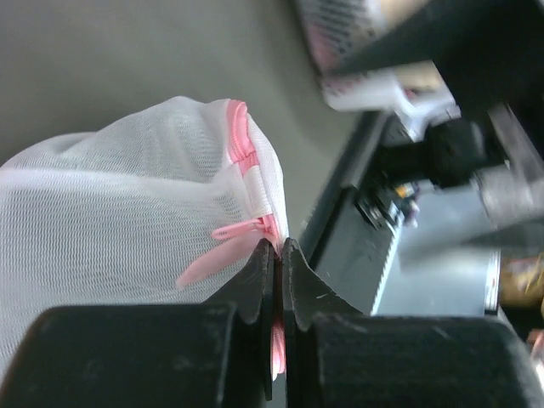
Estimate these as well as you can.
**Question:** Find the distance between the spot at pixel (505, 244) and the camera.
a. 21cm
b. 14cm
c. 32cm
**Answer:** b

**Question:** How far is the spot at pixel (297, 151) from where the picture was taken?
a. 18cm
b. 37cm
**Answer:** b

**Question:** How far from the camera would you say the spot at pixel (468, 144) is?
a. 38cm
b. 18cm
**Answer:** a

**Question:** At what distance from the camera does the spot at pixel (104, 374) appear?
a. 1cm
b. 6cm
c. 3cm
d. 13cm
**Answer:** c

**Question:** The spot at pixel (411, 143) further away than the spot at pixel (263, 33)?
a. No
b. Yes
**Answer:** b

